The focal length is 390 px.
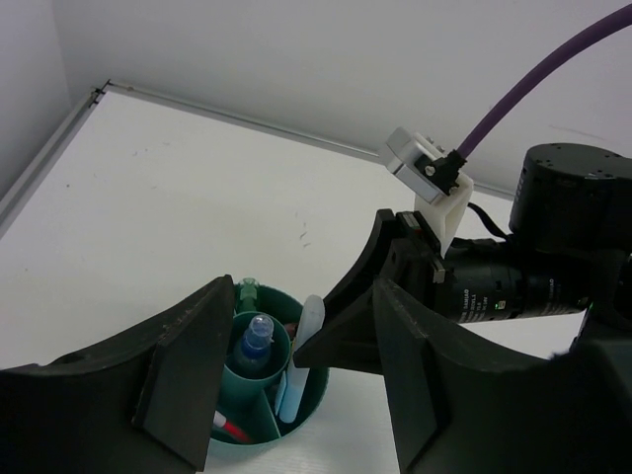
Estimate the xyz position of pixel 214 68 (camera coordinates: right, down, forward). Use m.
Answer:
(-0.186, -0.299, 0.681)

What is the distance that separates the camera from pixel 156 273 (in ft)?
1.54

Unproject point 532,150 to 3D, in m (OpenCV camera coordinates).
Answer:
(0.130, -0.053, 0.234)

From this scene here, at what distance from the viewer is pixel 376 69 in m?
0.68

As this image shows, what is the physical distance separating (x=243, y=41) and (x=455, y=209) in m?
0.56

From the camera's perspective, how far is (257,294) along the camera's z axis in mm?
386

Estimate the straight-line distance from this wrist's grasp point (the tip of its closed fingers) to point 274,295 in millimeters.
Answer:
255

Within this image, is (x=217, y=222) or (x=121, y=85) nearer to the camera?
(x=217, y=222)

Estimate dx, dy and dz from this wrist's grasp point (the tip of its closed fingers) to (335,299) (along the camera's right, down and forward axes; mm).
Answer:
(18, 28, 142)

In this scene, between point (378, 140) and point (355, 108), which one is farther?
point (378, 140)

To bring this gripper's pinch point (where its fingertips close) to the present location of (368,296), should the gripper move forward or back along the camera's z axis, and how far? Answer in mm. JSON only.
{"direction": "forward", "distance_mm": 108}

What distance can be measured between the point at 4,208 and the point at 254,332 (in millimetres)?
413

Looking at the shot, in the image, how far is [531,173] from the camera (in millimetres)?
226

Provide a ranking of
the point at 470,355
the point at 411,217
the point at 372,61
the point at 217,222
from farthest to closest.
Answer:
the point at 372,61 → the point at 217,222 → the point at 411,217 → the point at 470,355

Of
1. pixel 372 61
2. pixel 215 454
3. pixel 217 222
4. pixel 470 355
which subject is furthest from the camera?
pixel 372 61

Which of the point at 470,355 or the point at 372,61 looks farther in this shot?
the point at 372,61

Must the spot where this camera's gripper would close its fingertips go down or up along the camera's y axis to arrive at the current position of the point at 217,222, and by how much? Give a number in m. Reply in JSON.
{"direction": "up", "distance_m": 0.039}

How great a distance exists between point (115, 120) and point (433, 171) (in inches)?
22.46

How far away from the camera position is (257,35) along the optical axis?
63.7cm

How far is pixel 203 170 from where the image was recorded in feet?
1.96

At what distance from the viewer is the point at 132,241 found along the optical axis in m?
0.49

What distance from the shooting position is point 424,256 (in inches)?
8.98

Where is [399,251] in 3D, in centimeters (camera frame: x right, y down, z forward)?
(4.8, 0.8, 23.4)

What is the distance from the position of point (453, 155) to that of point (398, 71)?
1.754 feet

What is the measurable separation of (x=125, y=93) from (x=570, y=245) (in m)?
0.71

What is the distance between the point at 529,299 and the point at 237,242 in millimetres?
377

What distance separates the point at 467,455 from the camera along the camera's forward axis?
0.213 ft
